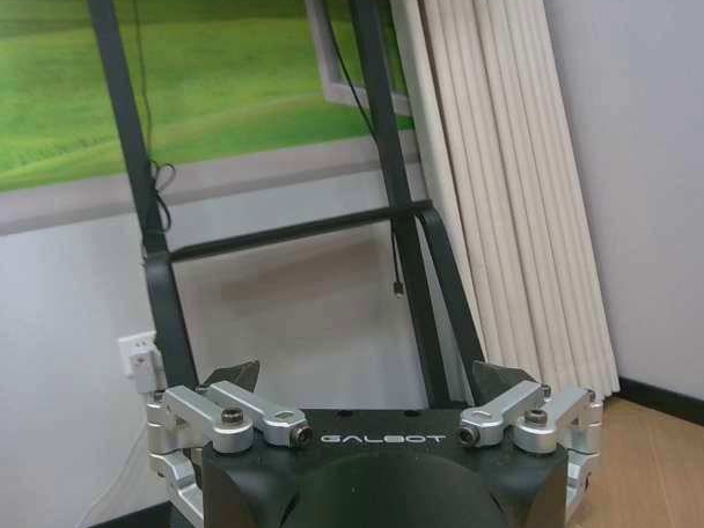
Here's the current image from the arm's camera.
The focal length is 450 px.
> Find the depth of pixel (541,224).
42.1 in
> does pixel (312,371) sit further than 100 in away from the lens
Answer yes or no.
No
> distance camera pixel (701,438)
36.6 in
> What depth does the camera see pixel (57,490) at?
35.6 in
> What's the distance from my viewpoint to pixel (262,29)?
40.1 in
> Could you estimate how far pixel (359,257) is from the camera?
43.1 in
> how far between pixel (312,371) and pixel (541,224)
25.2 in
